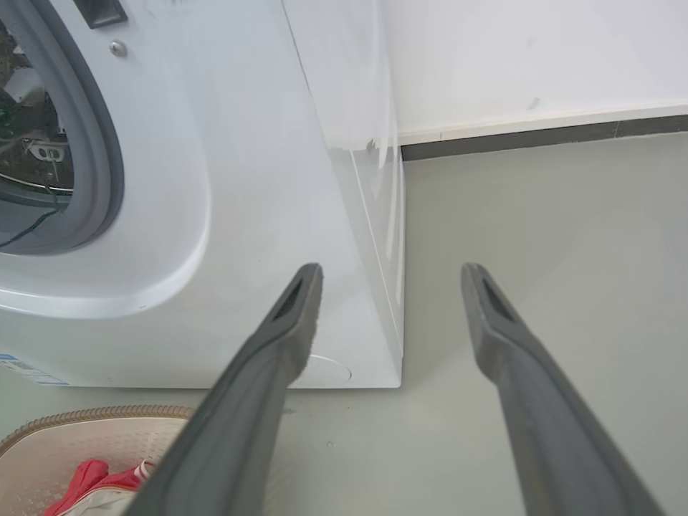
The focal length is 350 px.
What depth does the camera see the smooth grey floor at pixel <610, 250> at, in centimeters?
56.1 centimeters
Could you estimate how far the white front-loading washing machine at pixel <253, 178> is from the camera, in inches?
9.3 inches
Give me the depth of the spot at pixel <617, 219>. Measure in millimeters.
599 millimeters
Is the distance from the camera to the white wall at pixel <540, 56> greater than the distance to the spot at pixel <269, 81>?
Yep
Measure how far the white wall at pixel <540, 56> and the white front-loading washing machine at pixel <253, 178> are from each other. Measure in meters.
0.715 meters
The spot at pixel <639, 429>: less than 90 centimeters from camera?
Yep
